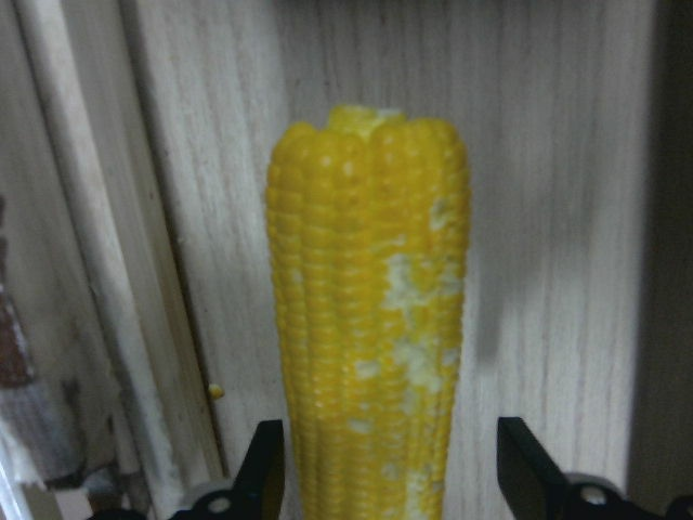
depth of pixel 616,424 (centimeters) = 19.1
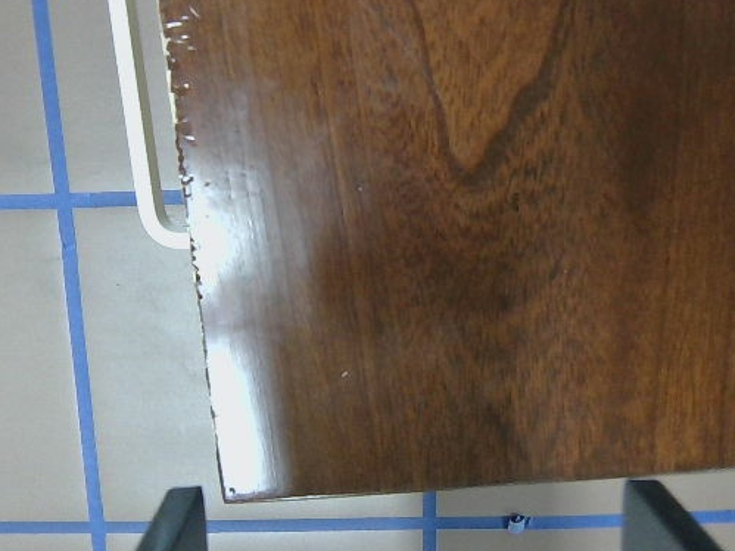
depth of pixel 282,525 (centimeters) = 50.0
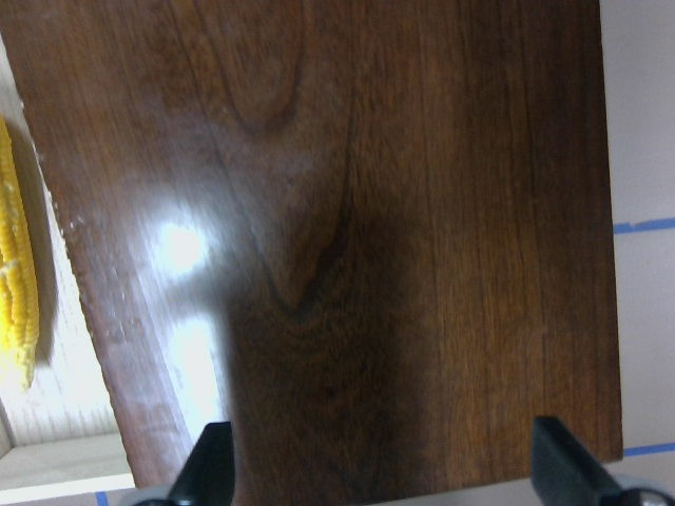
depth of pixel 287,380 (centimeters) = 24.8
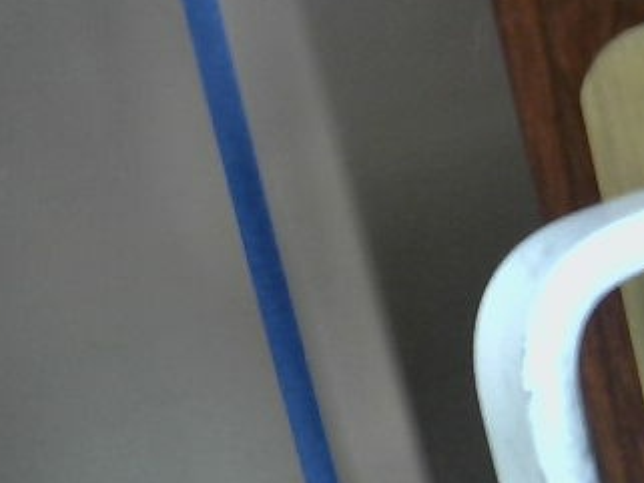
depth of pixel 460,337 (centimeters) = 28.4
